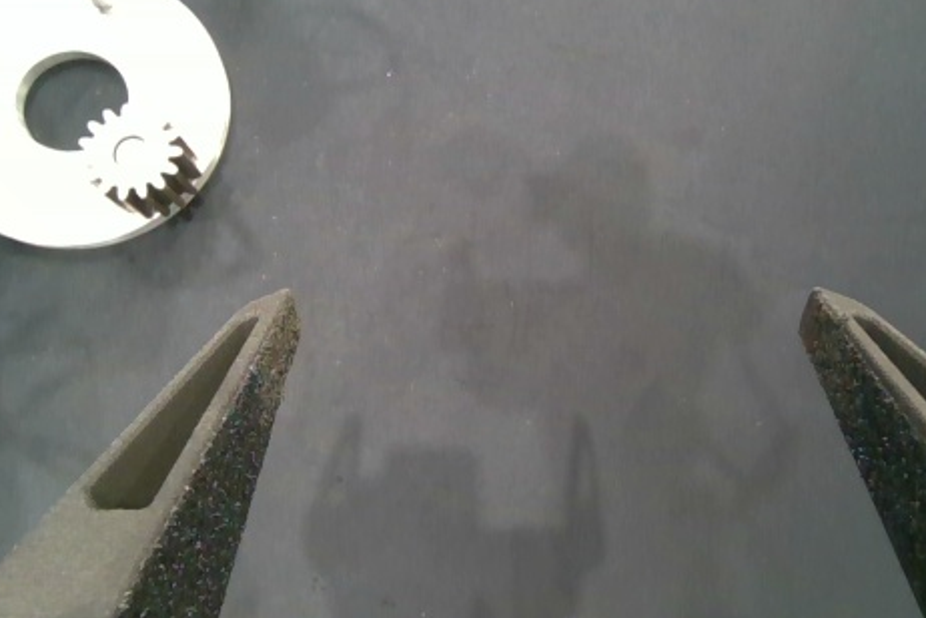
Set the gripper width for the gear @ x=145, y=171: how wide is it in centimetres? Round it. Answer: 5 cm
